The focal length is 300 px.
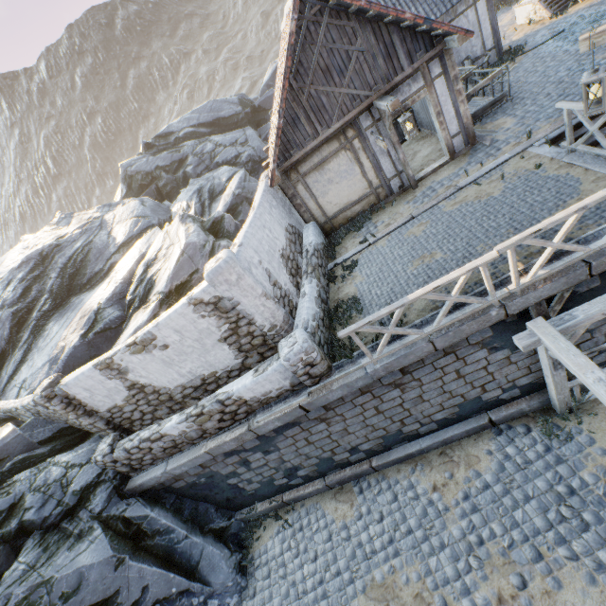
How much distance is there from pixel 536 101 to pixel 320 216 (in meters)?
7.37

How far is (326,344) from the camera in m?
7.30

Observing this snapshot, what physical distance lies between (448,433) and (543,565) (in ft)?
8.54

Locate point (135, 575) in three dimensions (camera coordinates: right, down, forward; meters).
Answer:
(-4.04, 6.58, 7.33)

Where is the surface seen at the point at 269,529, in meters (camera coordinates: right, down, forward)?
(-0.98, 6.58, 8.80)

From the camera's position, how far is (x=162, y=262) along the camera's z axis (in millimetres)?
11727

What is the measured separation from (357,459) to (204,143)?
24.9m

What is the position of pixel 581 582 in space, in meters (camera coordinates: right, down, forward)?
(4.70, 4.71, 5.11)

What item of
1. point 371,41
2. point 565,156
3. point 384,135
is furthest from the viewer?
point 384,135

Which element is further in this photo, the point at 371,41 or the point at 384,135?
the point at 384,135

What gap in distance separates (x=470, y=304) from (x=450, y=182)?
4990 mm

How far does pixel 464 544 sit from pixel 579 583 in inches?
69.8

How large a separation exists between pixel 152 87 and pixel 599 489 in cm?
10035

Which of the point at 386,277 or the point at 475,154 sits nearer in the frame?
the point at 386,277

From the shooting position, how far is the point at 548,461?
249 inches

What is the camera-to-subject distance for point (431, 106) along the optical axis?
894 cm

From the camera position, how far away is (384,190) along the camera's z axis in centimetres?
1027

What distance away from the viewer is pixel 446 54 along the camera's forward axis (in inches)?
323

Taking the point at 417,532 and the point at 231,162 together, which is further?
the point at 231,162

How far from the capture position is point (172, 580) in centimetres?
763

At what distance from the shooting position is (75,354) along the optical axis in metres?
11.5

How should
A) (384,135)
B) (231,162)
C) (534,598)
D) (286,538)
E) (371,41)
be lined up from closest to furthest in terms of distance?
(534,598) < (371,41) < (286,538) < (384,135) < (231,162)

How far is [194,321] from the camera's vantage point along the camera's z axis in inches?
266
